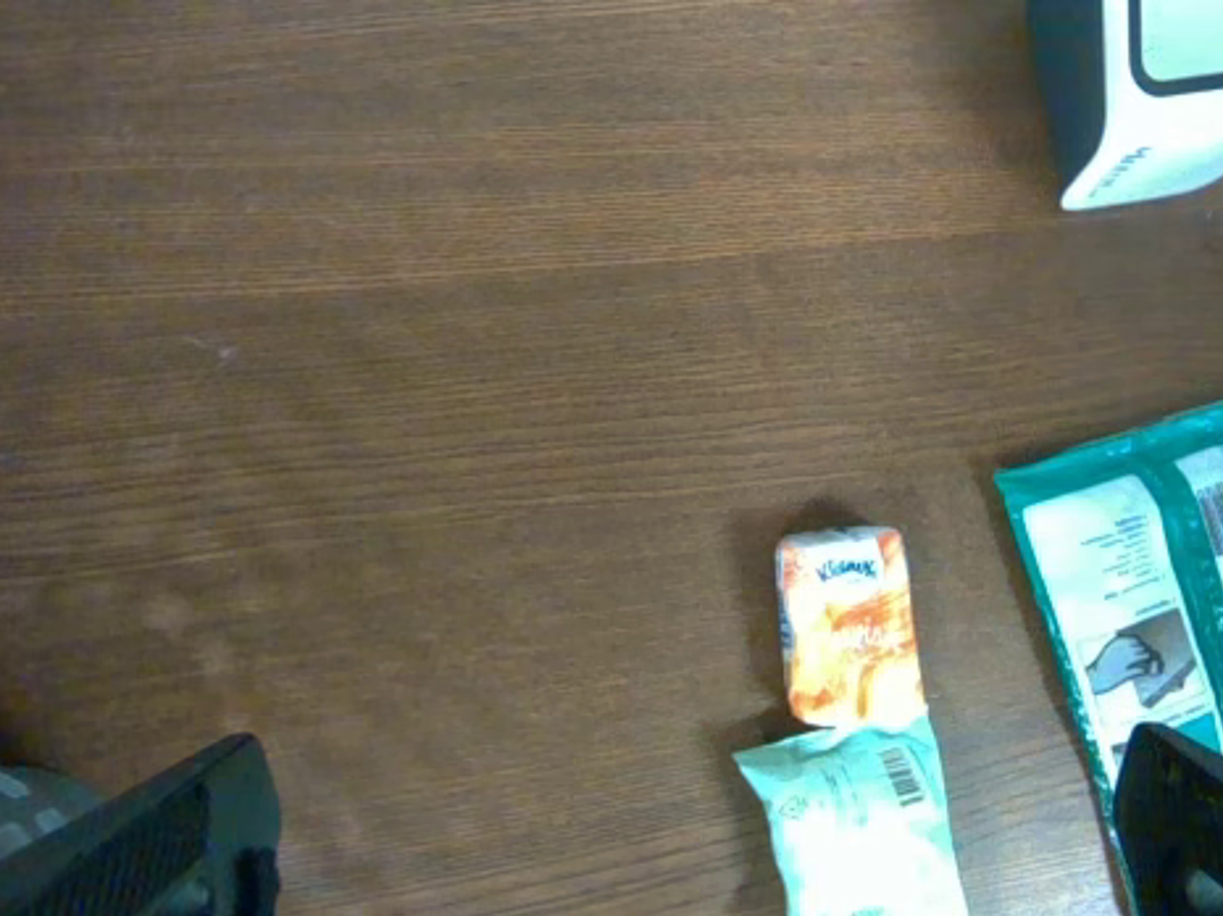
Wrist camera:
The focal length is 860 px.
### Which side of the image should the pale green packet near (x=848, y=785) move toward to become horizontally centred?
Left

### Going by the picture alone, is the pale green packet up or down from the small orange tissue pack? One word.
Down

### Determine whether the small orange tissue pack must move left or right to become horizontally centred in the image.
Left

